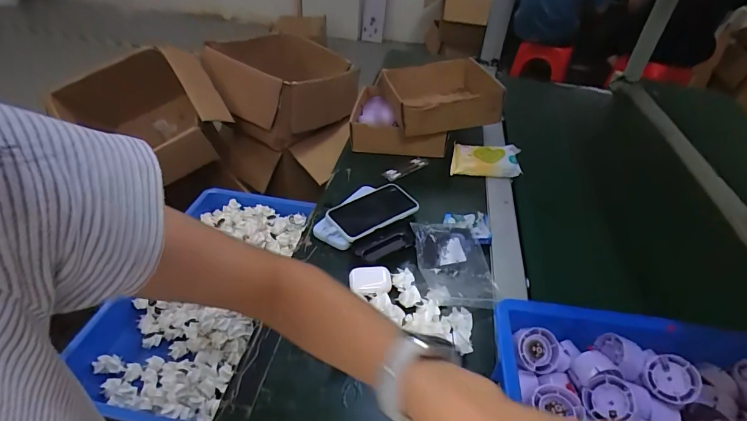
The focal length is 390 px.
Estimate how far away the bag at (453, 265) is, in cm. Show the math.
Edge pixels: (411, 223), (492, 308)
Physical span across the line of sight ≈ 17.4 cm
Span in pixels = √((492 − 411)² + (308 − 223)²) = 117 px
Depth = focal length × physical span / span in pixels = 390 × 17.4 / 117 = 58.0 cm
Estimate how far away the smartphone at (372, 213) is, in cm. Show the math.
Edge pixels: (336, 228), (409, 194)
Physical span across the line of sight ≈ 13.6 cm
Span in pixels = √((409 − 336)² + (228 − 194)²) = 81 px
Depth = focal length × physical span / span in pixels = 390 × 13.6 / 81 = 65.5 cm
